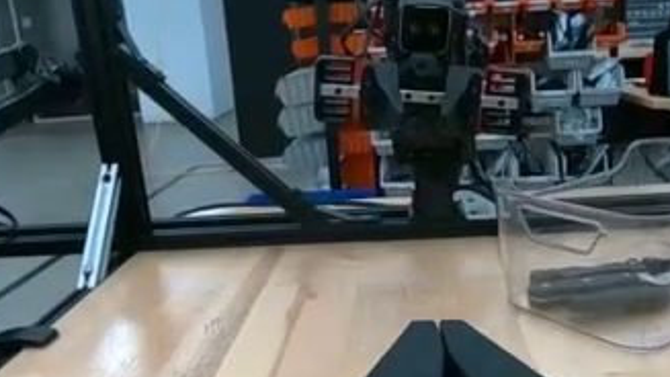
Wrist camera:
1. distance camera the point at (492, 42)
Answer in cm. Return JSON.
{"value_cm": 227.0}
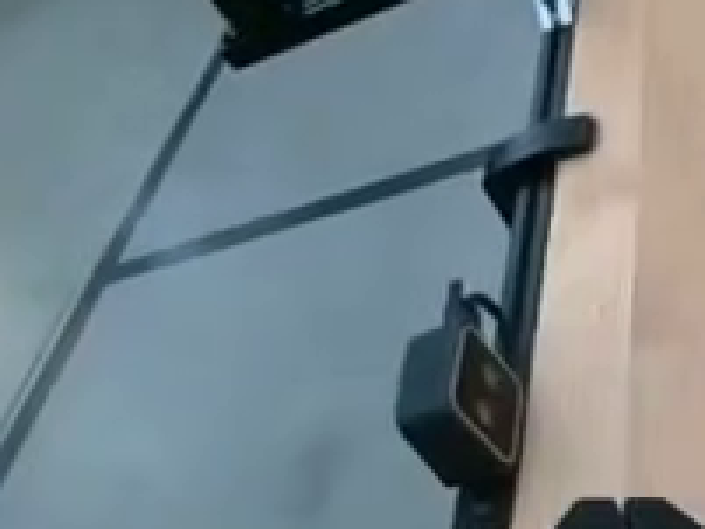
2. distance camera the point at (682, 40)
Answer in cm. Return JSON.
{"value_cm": 58.8}
